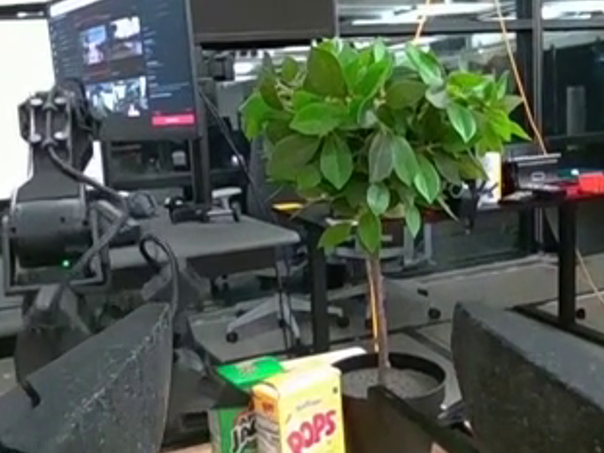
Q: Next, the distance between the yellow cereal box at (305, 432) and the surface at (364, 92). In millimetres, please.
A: About 306mm.
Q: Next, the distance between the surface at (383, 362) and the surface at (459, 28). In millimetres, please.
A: About 4003mm.
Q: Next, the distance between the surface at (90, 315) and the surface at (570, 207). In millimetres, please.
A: About 3103mm.
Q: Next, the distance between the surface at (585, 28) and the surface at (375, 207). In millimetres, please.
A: About 4941mm.
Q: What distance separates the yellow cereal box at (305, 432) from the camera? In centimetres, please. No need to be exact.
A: About 58cm.
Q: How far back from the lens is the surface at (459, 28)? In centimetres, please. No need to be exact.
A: About 424cm.
